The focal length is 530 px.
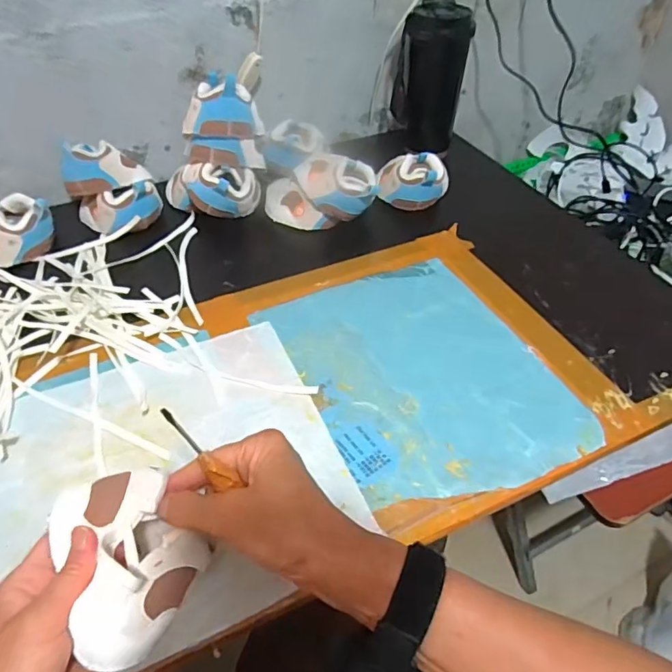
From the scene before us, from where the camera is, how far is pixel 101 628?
11.12 inches

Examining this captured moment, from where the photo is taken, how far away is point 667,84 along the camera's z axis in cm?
98.4

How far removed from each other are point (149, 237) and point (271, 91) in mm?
283

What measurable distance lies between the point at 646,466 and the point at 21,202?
816 mm

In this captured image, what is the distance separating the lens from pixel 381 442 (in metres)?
0.436

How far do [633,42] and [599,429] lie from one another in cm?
89.0

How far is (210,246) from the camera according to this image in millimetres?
635

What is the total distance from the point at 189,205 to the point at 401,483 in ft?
1.489

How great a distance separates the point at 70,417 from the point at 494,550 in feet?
2.907

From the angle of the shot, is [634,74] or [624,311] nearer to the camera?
[624,311]

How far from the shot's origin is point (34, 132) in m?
0.648

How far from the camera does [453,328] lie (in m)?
0.522

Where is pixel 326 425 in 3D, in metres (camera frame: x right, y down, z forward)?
(-0.008, 0.075, 0.444)

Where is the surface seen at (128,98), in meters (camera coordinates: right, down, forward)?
(-0.261, -0.300, 0.666)

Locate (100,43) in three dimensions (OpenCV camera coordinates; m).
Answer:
(-0.275, -0.341, 0.616)

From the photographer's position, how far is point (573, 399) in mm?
460

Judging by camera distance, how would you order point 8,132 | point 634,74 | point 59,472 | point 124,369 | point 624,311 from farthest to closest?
point 634,74
point 8,132
point 624,311
point 124,369
point 59,472

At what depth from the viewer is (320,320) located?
0.539 metres

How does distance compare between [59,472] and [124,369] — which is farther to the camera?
[124,369]

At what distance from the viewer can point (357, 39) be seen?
0.755m

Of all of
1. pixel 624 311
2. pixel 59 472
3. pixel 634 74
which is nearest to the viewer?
pixel 59 472

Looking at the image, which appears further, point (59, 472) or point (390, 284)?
point (390, 284)

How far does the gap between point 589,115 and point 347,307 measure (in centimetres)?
80.0
